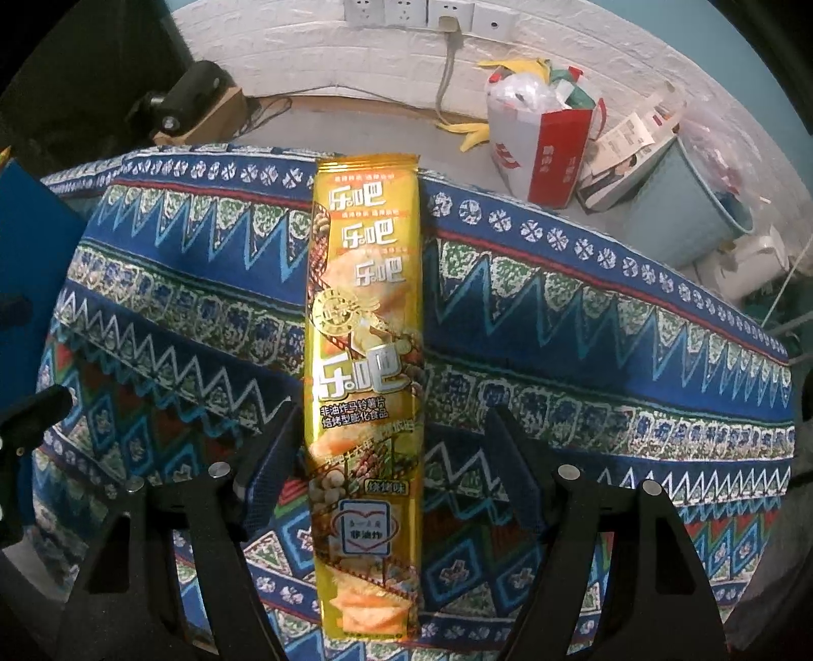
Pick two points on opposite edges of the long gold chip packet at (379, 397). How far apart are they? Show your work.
Actual span ≈ 3.9 cm
Opposite edges: (305, 397), (422, 397)
Span in the image = 422 - 305 = 117 px
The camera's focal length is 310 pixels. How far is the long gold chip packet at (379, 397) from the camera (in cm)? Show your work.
Distance from the camera = focal length × actual span / span in the image = 310 × 3.9 / 117 = 10.3 cm
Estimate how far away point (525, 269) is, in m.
0.127
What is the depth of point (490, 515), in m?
0.121
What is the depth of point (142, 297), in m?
0.139
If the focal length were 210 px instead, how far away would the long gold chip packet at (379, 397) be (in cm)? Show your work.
Distance from the camera = focal length × actual span / span in the image = 210 × 3.9 / 117 = 7.0 cm
